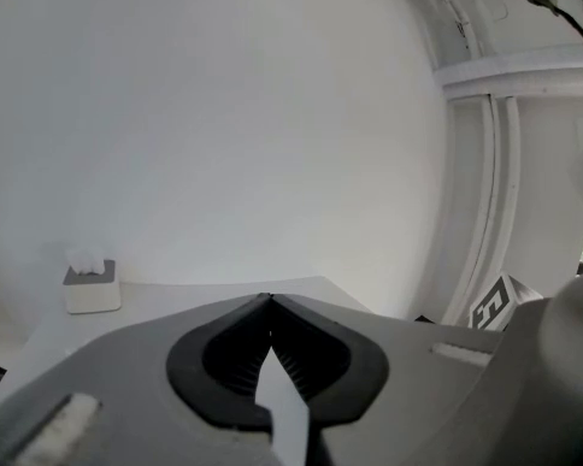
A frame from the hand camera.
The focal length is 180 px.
nearest pick (the point at 390,302, the point at 107,216) = the point at 107,216
closer: the point at 283,241 or the point at 434,216 = the point at 283,241
the point at 140,255 distance to camera = 14 inches
proximity winner the point at 260,175 vs the point at 147,153 = the point at 147,153
